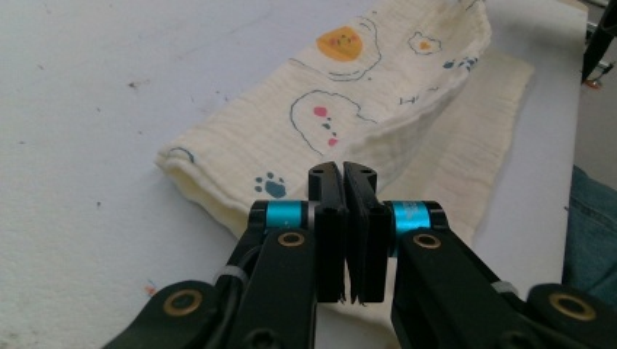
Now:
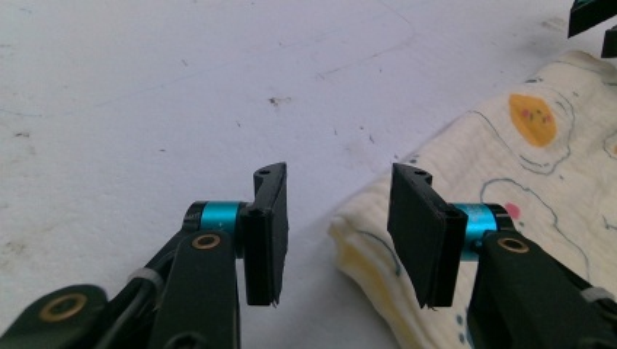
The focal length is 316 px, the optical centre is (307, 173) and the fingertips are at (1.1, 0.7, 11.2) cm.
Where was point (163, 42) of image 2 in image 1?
[16, 53]
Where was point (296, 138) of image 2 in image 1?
[154, 111]
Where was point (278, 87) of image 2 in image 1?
[138, 73]
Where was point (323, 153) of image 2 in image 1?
[180, 117]
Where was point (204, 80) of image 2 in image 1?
[62, 79]
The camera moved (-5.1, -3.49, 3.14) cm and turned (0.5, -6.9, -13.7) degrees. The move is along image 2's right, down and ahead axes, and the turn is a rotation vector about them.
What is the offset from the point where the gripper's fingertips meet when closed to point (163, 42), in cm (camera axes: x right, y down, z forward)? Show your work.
Same point in image 1: (16, 53)
Lens distortion: small
With the camera's turn undone = (16, 53) rotated by (-0.5, 6.9, 13.7) degrees = (112, 11)
Shift in x = 112 - 163 = -51 px
Pixels from centre = 112 - 307 = -195 px
Depth = (focal length × move right - pixels from centre × move ahead) / shift = (316 × (-5.1) - (-195) × 3.14) / (-51) = (-1611.6 - (-612.3)) / (-51) = -999.3 / (-51) = 19.6 cm
Right of the camera = (x - centre x) × depth / focal length = (163 - 307) × 19.6 / 316 = -8.9 cm
Down from the camera = (y - centre y) × depth / focal length = (42 - 173) × 19.6 / 316 = -8.1 cm
Offset = (right, down, depth) - fingertips = (-8.9, -8.1, 19.6) - (1.1, 0.7, 11.2) = (-10.0, -8.8, 8.4) cm
Would the fingertips close on that exact spot? no
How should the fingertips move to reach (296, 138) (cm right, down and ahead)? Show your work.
Same point in image 1: (154, 111)
Lens distortion: small
With the camera's turn undone = (154, 111) rotated by (-0.5, 6.9, 13.7) degrees = (216, 88)
Shift in x = 216 - 296 = -80 px
Pixels from centre = 216 - 307 = -91 px
Depth = (focal length × move right - pixels from centre × move ahead) / shift = (316 × (-5.1) - (-91) × 3.14) / (-80) = (-1611.6 - (-285.74)) / (-80) = -1325.86 / (-80) = 16.6 cm
Right of the camera = (x - centre x) × depth / focal length = (296 - 307) × 16.6 / 316 = -0.6 cm
Down from the camera = (y - centre y) × depth / focal length = (138 - 173) × 16.6 / 316 = -1.8 cm
Offset = (right, down, depth) - fingertips = (-0.6, -1.8, 16.6) - (1.1, 0.7, 11.2) = (-1.7, -2.5, 5.4) cm
Would the fingertips close on that exact spot? no
